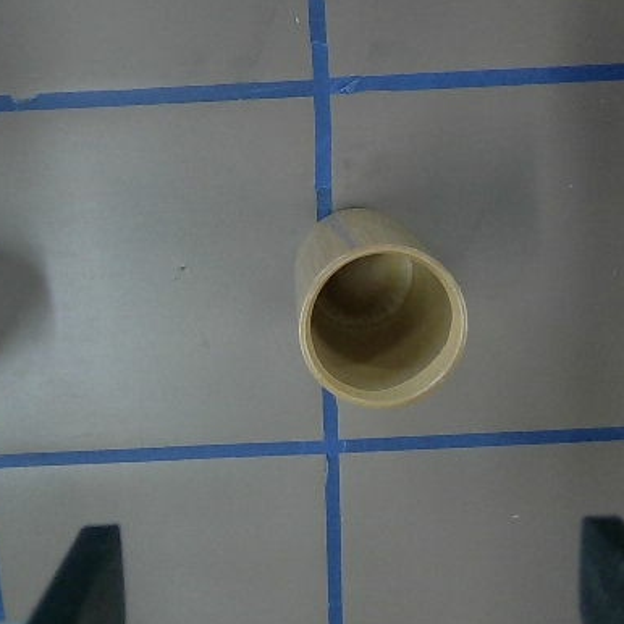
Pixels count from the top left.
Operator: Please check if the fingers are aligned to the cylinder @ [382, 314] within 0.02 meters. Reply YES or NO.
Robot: NO
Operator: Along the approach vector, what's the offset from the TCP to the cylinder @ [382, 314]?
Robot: ~32.4 centimeters
